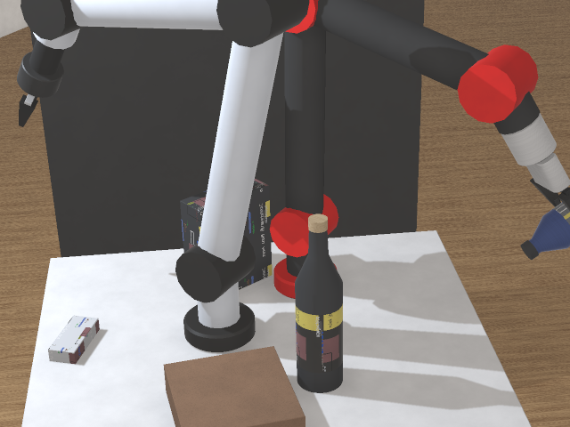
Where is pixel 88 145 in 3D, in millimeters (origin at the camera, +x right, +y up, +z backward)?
(-420, 146, -2353)

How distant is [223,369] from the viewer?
1757 millimetres

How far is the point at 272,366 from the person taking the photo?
176.1 cm

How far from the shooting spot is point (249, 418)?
164.4 centimetres

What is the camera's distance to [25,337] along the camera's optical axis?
3.140m

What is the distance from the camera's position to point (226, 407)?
5.475 feet

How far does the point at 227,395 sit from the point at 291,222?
0.403 metres

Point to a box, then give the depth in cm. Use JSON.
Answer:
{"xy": [74, 340], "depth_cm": 189.9}

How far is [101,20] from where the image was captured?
5.691 feet

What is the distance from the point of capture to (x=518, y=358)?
2988 mm

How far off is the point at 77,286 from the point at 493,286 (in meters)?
1.598

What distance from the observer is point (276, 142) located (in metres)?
2.396

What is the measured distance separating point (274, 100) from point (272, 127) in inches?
2.43

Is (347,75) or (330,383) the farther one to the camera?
(347,75)

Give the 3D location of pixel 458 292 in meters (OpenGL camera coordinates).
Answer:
(0.324, -0.147, -2.056)

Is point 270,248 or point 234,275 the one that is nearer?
point 234,275

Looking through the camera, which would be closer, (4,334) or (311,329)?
(311,329)

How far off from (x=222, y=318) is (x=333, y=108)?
664 millimetres
